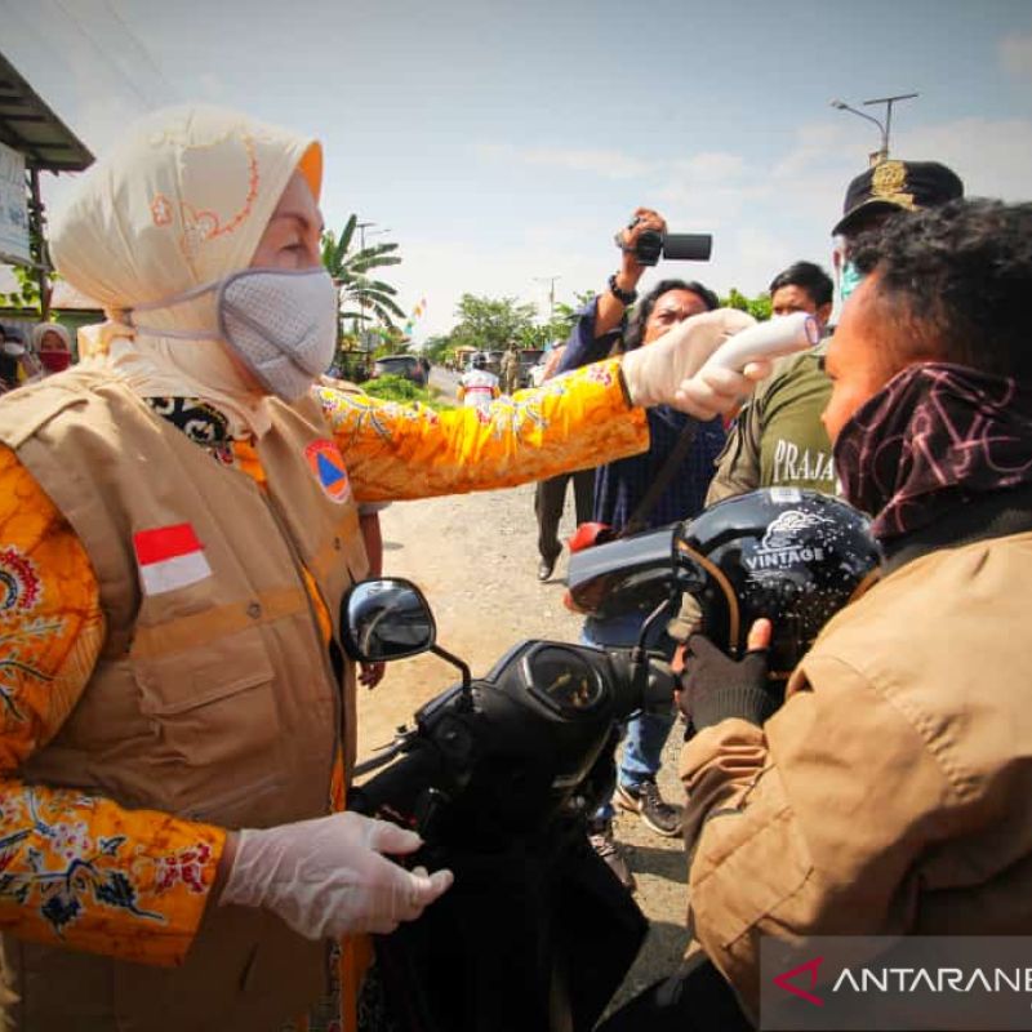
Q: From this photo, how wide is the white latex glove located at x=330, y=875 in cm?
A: 9
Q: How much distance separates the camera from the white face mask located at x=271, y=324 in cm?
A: 73
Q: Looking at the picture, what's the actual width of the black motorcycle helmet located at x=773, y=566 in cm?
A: 20
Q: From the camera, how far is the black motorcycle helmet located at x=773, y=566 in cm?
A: 81
